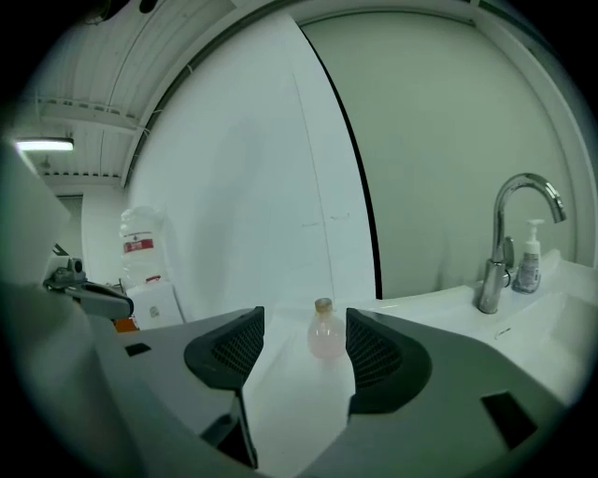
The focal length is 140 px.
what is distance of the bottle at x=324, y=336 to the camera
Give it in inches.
8.5 in

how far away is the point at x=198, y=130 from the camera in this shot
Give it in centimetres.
47.5 cm

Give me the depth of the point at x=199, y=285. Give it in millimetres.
549 mm

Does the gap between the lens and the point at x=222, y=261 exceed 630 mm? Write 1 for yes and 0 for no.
0

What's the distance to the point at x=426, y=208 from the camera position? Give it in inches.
10.9 in

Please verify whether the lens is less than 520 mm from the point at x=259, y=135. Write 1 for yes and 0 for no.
1

